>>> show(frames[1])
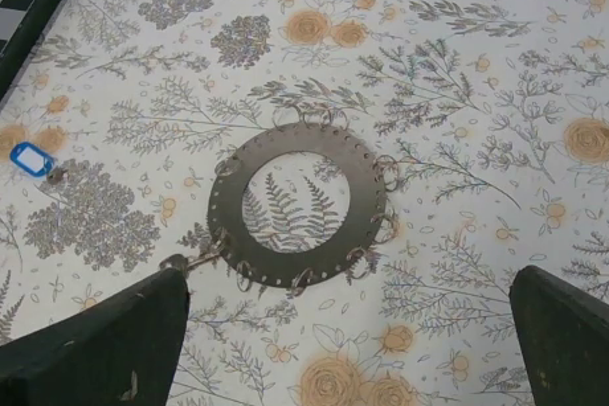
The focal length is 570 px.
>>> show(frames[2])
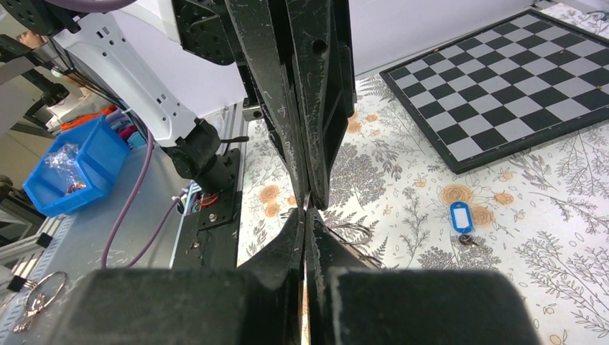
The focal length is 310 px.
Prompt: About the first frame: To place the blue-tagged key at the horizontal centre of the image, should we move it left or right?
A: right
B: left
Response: A: right

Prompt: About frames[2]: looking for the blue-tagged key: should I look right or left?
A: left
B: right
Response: B: right

